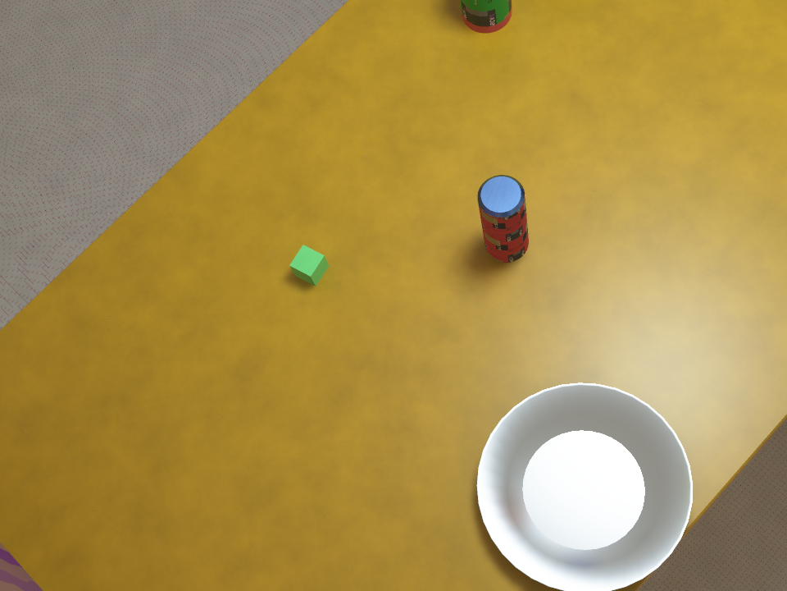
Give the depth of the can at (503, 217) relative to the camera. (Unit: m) ~1.35 m
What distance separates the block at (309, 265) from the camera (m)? ~1.47 m
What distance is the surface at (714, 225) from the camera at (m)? ~1.45 m
